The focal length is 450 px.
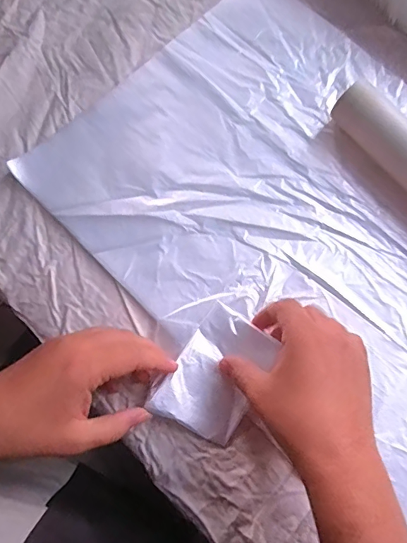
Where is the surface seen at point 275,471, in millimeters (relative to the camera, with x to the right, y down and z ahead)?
(52, 144, 321)

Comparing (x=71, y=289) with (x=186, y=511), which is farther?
(x=71, y=289)

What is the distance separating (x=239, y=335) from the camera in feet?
1.11

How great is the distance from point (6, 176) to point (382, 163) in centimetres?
32.2

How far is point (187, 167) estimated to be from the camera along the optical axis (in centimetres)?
38.6

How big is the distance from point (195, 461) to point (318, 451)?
11.2 centimetres

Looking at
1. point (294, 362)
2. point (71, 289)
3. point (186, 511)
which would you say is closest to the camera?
point (294, 362)

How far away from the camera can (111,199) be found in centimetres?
37.9

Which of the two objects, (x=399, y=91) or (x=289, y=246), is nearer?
(x=289, y=246)

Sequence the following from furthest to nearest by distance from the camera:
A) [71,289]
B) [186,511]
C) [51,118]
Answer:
[51,118] > [71,289] > [186,511]

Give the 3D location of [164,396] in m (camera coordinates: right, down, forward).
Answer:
(-0.028, 0.091, 0.325)

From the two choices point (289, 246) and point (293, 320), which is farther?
point (289, 246)

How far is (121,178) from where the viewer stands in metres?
0.38

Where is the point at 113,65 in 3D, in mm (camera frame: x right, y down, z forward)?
(-83, -189, 416)

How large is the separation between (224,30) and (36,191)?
22.9 centimetres

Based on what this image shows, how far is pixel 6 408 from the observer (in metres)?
0.27

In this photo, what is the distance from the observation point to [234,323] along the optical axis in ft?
1.13

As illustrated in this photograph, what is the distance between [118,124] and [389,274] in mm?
262

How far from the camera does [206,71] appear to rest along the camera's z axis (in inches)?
16.13

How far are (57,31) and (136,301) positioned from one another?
27.2cm

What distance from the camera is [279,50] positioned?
41.9cm

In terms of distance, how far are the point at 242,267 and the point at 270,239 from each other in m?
0.03

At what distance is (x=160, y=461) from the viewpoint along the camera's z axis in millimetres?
329
